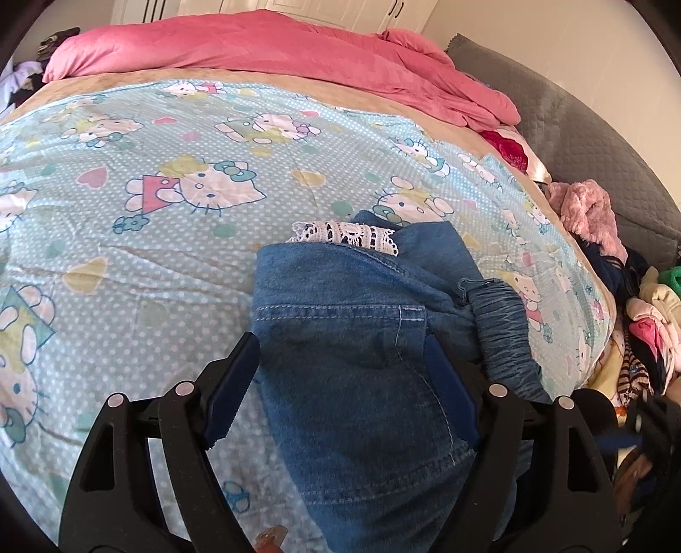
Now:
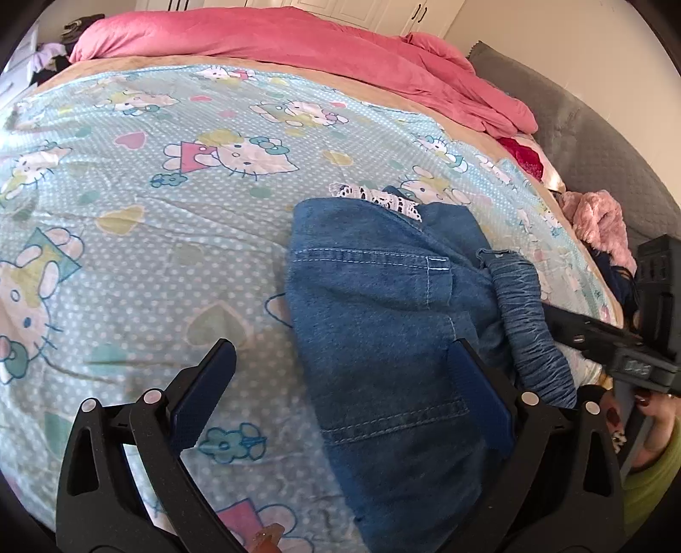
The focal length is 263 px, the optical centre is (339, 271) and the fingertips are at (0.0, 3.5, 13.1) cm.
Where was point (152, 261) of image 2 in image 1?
[120, 324]
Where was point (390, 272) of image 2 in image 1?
[358, 326]
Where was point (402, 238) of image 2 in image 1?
[374, 279]
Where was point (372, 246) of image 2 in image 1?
[338, 300]
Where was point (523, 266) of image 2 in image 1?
[509, 303]
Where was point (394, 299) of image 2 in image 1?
[363, 355]
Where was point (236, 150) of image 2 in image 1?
[199, 180]
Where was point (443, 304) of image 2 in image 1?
[416, 358]
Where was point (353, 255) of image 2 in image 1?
[317, 312]
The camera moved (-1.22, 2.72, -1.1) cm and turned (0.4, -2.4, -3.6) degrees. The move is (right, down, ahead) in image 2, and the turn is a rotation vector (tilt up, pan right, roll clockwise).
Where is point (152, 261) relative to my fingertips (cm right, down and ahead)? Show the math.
Same point in image 1: (120, 324)
Lens distortion: too large to triangulate
Depth ≈ 11.9 cm
Right of the camera ≈ -10.5 cm
Down from the camera ≈ -0.5 cm
Offset = (right, down, depth) - fingertips = (-10.5, -0.5, 11.9) - (0.0, 3.5, 13.1) = (-10.5, -4.0, -1.2) cm
Is that point where the fingertips would close? no
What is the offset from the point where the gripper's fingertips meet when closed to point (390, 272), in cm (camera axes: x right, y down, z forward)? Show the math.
Same point in image 1: (358, 326)
Lens distortion: small
With the camera's turn undone = (358, 326) rotated by (-0.4, 2.4, 3.6) degrees = (366, 330)
Parallax in y = 330 - 272 = 58 px
Pixels from centre = 330 - 271 = 59 px
Depth = (focal length × move down - pixels from centre × move ahead) / parallax = (263 × 2.72 - 59 × (-1.1)) / 58 = (715.36 - (-64.9)) / 58 = 780.26 / 58 = 13.5 cm
Right of the camera = (x - centre x) × depth / focal length = (390 - 339) × 13.5 / 263 = 2.6 cm
Down from the camera = (y - centre y) × depth / focal length = (272 - 271) × 13.5 / 263 = 0.1 cm
Offset = (right, down, depth) - fingertips = (2.6, 0.1, 13.5) - (0.0, 3.5, 13.1) = (2.6, -3.4, 0.4) cm
Is that point where the fingertips would close? no
